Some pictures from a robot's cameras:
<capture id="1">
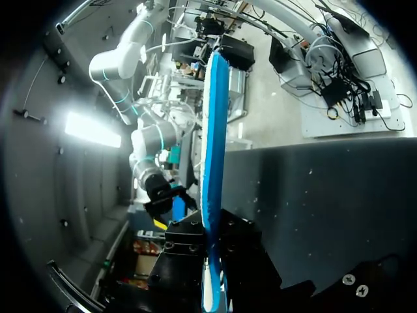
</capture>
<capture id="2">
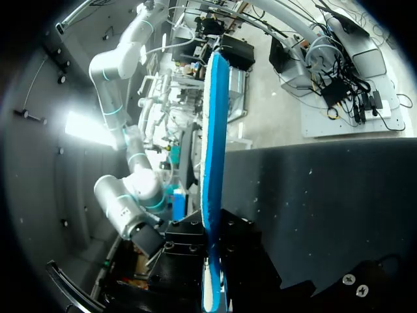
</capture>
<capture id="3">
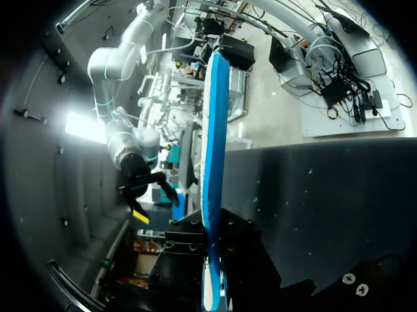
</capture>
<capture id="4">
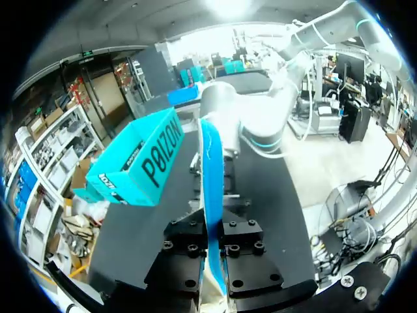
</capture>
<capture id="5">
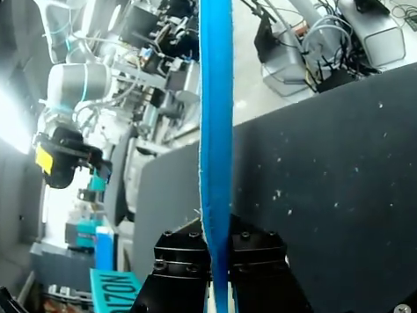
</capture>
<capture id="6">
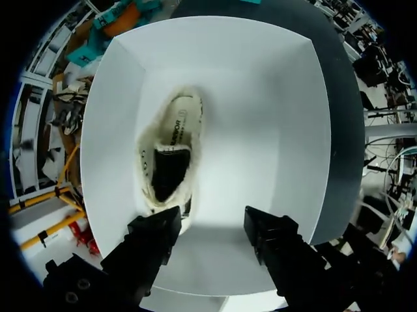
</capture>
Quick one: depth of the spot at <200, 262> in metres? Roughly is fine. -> 0.2 m
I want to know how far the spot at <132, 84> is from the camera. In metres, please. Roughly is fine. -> 0.2 m
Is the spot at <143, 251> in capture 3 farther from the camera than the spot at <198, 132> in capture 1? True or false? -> true
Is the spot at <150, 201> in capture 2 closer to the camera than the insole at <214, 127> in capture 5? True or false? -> false
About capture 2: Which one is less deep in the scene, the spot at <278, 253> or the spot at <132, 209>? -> the spot at <278, 253>
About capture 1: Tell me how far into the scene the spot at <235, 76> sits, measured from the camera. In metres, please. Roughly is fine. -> 1.7 m
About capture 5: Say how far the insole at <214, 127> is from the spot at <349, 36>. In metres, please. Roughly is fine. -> 1.0 m
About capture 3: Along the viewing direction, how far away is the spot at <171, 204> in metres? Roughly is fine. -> 2.0 m
